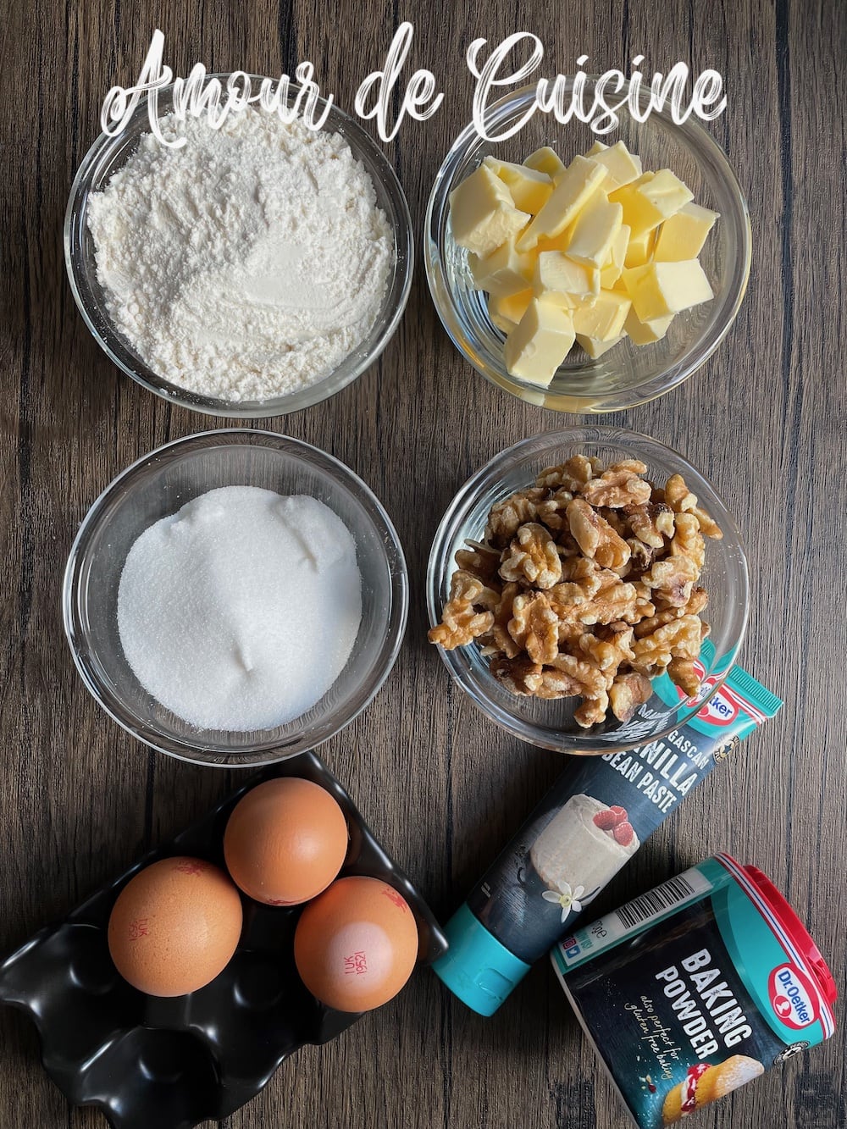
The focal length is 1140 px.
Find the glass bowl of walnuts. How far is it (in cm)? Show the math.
Pixel: (588, 589)
Edge pixels: (561, 431), (615, 749)
Apparent size = sqrt((615 - 561)^2 + (749 - 431)^2) = 323 px
Actual size ≈ 10.9 cm
Depth = focal length * actual size / apparent size = 1140 * 10.9 / 323 = 38.5 cm
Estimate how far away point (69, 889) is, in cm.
43.0
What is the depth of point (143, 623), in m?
0.413
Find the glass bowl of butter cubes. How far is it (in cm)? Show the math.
Pixel: (586, 254)
Edge pixels: (426, 227), (747, 279)
Apparent size = sqrt((747 - 426)^2 + (279 - 227)^2) = 325 px
Actual size ≈ 11.1 cm
Depth = focal length * actual size / apparent size = 1140 * 11.1 / 325 = 38.9 cm
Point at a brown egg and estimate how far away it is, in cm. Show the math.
Pixel: (174, 926)
Edge pixels: (132, 985), (217, 867)
Apparent size = sqrt((217 - 132)^2 + (985 - 867)^2) = 145 px
Actual size ≈ 4.9 cm
Depth = focal length * actual size / apparent size = 1140 * 4.9 / 145 = 38.5 cm
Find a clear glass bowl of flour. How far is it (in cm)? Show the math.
Pixel: (119, 342)
Edge pixels: (64, 251), (410, 285)
Apparent size = sqrt((410 - 64)^2 + (285 - 251)^2) = 348 px
Actual size ≈ 12.5 cm
Depth = focal length * actual size / apparent size = 1140 * 12.5 / 348 = 40.9 cm
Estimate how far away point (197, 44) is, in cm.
42.4
